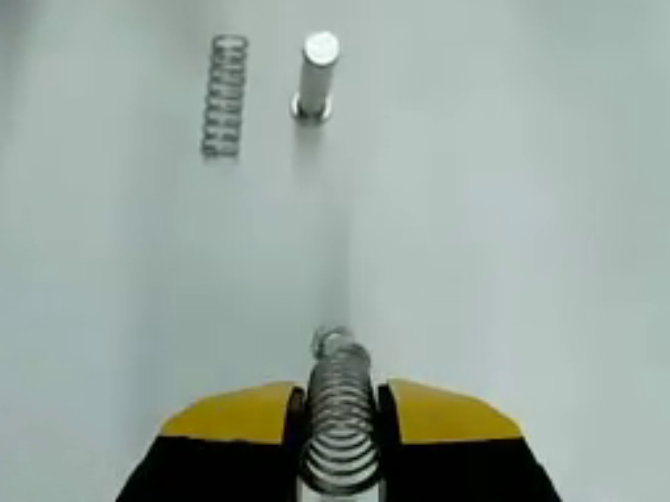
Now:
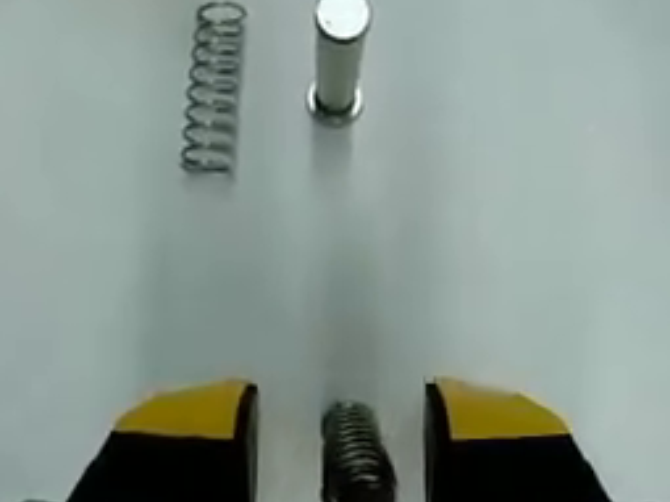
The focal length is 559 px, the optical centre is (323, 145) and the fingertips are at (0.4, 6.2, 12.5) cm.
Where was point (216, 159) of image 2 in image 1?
[227, 146]
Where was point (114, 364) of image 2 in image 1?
[138, 341]
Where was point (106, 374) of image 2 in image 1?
[131, 352]
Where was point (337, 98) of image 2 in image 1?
[313, 105]
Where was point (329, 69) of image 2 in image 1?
[309, 84]
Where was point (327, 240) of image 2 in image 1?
[305, 211]
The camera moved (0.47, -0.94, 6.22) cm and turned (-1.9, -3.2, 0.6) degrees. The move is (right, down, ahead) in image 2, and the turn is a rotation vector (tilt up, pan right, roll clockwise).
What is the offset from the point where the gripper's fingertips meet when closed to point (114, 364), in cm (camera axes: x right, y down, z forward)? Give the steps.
Match in image 1: (138, 341)
Lens distortion: too large to triangulate
Depth by eye ≈ 14.9 cm
Right of the camera ≈ -6.2 cm
Down from the camera ≈ 6.5 cm
From the fingertips = (right, down, depth) - fingertips = (-6.2, 6.5, 14.9) - (0.4, 6.2, 12.5) = (-6.6, 0.3, 2.4) cm
Between the fingers? no
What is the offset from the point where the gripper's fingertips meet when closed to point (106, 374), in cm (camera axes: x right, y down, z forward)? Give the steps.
Match in image 1: (131, 352)
Lens distortion: too large to triangulate
Depth by eye ≈ 14.8 cm
Right of the camera ≈ -6.5 cm
Down from the camera ≈ 6.9 cm
From the fingertips = (right, down, depth) - fingertips = (-6.5, 6.9, 14.8) - (0.4, 6.2, 12.5) = (-6.9, 0.7, 2.3) cm
Between the fingers? no
